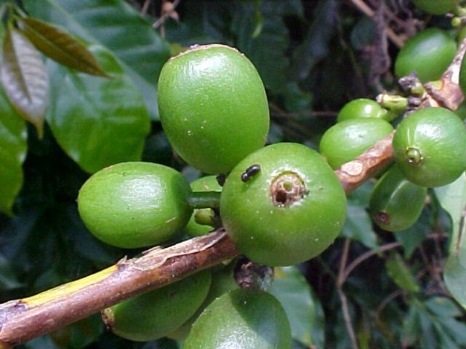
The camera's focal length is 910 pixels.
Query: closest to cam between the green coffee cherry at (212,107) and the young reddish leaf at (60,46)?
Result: The green coffee cherry.
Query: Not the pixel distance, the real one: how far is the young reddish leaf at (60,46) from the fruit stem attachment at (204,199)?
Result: About 0.051m apart.
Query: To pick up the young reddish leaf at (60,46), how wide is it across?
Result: 0.005m or so.
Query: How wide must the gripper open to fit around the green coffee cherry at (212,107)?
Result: 0.013m or so.
